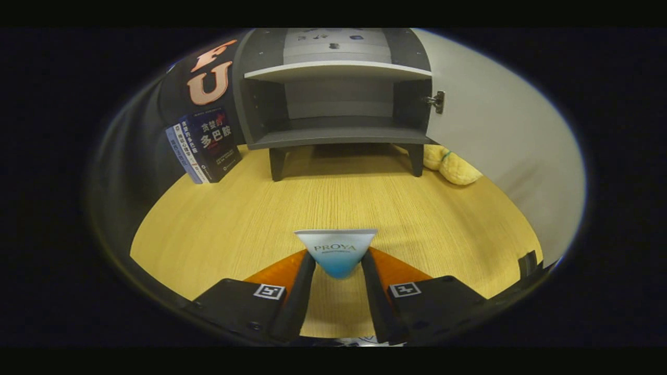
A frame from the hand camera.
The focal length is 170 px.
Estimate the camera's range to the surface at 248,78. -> Roughly 9.9 inches.
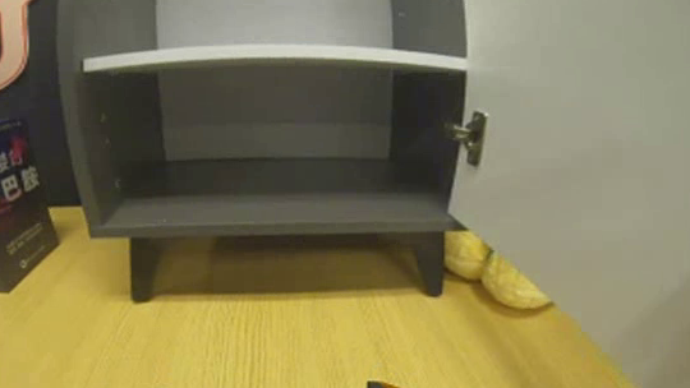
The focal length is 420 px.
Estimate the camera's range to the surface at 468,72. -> Roughly 16.3 inches.
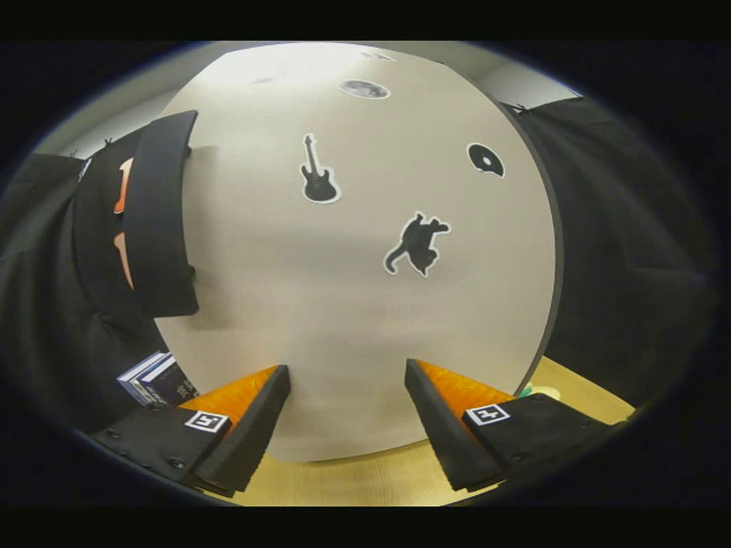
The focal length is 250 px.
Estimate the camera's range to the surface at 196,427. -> Roughly 2.2 inches.
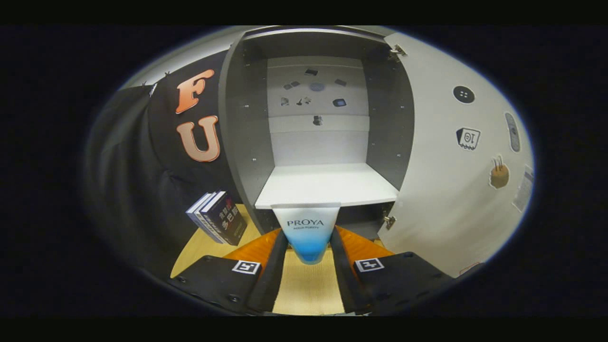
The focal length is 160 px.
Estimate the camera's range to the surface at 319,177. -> Roughly 19.3 inches.
